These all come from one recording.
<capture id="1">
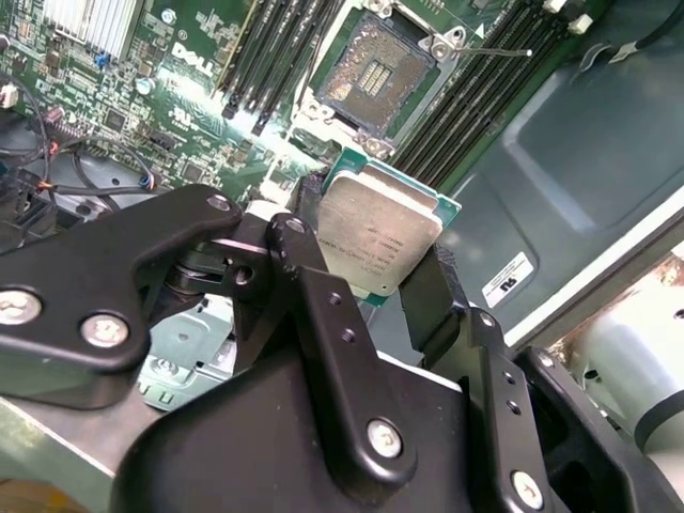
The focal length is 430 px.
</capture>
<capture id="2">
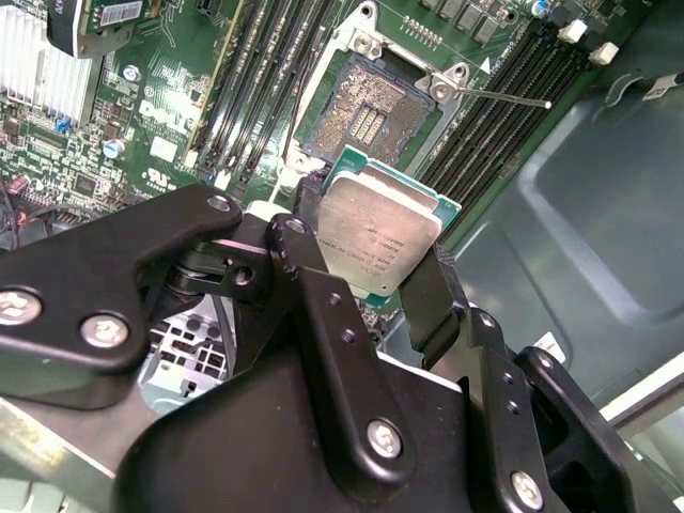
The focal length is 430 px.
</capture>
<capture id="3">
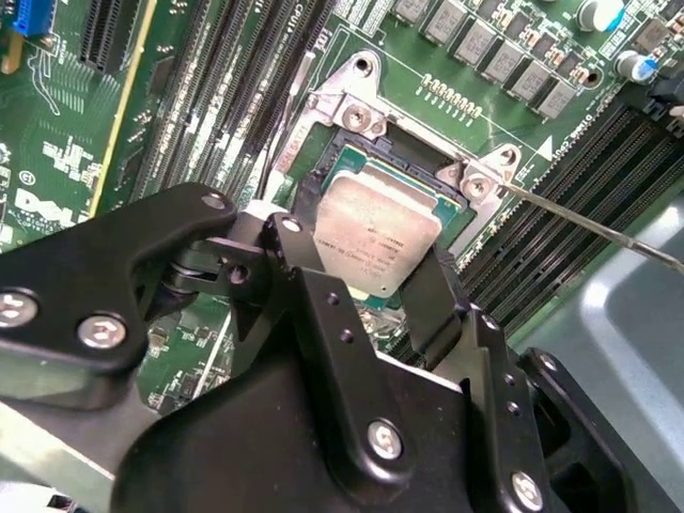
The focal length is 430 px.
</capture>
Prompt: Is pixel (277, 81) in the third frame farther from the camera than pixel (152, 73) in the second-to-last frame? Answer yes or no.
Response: no

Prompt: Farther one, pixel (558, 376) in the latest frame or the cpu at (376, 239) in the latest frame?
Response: the cpu at (376, 239) in the latest frame

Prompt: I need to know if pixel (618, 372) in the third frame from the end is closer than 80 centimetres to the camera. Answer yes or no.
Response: yes

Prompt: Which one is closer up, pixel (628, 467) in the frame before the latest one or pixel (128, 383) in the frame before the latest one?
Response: pixel (128, 383) in the frame before the latest one

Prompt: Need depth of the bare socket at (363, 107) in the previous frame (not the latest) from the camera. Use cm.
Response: 22.5 centimetres

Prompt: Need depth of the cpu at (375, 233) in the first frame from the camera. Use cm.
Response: 14.7 centimetres

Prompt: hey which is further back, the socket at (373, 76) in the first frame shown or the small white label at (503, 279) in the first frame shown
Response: the socket

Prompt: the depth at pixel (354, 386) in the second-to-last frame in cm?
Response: 6.9 centimetres

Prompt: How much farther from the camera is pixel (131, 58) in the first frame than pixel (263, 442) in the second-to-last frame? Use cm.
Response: 19.6 centimetres

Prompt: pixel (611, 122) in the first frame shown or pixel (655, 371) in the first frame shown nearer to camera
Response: pixel (611, 122) in the first frame shown

